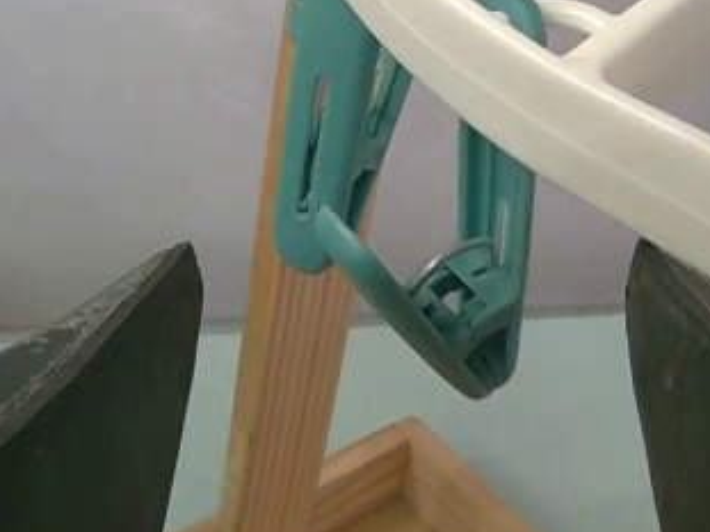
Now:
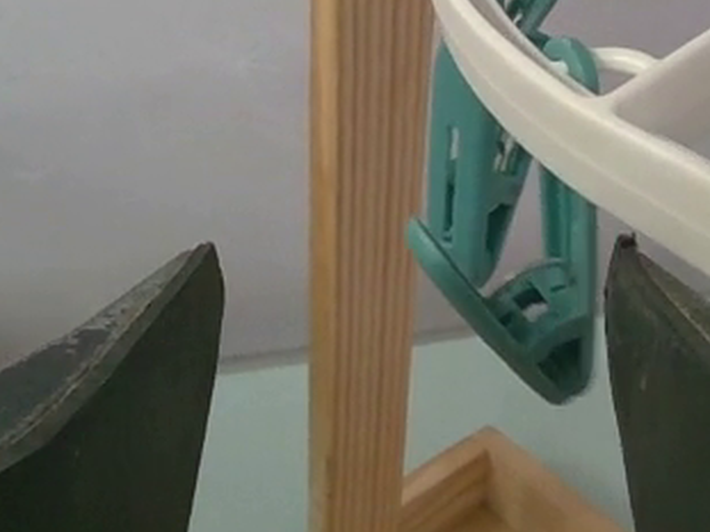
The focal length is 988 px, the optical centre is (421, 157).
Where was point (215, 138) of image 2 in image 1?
[163, 93]
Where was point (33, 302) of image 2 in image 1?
out of view
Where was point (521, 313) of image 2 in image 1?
moved
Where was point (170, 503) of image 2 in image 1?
on the gripper
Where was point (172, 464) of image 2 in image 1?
on the gripper
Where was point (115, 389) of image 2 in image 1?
on the gripper
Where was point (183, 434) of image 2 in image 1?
on the gripper
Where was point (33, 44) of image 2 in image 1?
out of view
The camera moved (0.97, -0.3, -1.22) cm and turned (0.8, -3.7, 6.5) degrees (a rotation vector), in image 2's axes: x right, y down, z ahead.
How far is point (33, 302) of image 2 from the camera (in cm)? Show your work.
Same point in image 1: out of view, so can't triangulate
Estimated depth ≈ 69.9 cm
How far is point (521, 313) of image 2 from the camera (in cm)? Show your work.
Same point in image 1: it moved, so can't triangulate
Estimated depth ≈ 17.5 cm
